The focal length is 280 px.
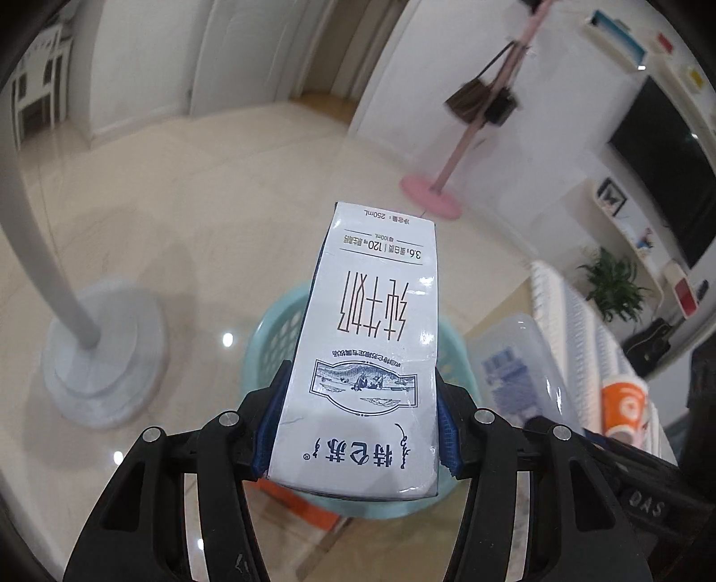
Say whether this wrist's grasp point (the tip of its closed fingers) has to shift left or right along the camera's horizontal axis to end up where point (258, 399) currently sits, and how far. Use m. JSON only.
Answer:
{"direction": "left", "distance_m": 0.034}

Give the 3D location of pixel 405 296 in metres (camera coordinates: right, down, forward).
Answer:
(0.019, 0.000, 0.115)

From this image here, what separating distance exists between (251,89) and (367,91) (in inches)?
31.75

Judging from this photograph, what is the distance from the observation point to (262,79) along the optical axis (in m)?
1.41

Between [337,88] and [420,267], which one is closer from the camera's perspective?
[420,267]

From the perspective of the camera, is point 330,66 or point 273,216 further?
point 330,66

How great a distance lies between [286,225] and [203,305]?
0.39 metres

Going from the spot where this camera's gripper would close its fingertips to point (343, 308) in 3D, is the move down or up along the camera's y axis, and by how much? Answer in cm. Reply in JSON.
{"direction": "up", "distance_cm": 3.0}

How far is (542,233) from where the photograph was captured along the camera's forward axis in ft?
4.46

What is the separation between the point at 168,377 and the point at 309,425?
1.813 feet

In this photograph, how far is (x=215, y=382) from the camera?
500 mm

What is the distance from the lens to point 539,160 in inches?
44.81

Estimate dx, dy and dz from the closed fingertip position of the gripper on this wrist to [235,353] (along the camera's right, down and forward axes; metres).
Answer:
(-0.271, 0.090, 0.425)

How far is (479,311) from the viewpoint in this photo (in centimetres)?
94.5

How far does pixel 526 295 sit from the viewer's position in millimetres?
402

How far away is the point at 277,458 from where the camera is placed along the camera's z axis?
0.07 m

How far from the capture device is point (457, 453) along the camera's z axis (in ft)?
0.21

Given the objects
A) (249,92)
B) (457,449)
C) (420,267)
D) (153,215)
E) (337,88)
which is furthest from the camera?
(337,88)

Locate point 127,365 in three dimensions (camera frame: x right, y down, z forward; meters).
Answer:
(-0.474, 0.142, 0.406)

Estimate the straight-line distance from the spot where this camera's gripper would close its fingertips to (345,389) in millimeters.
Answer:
38

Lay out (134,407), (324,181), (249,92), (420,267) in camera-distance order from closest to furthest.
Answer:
(420,267)
(134,407)
(324,181)
(249,92)

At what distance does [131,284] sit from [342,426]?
0.71 meters

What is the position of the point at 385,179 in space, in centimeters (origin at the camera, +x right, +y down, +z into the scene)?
(14.0, -60.3, 134.5)

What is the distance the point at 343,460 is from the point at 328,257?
89 mm

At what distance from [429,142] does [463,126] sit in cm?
23.5

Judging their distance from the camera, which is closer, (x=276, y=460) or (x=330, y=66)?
(x=276, y=460)

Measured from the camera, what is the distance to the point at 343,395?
92mm
